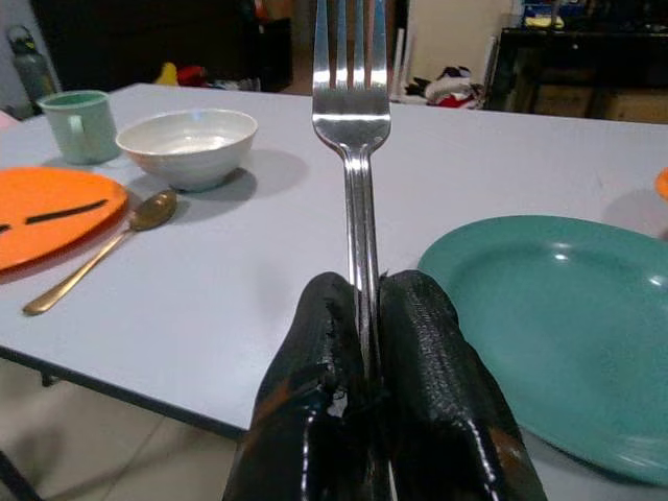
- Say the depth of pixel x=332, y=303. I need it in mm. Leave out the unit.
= 77
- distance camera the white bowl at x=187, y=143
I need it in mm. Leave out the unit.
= 527
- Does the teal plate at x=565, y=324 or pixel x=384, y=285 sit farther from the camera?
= teal plate at x=565, y=324
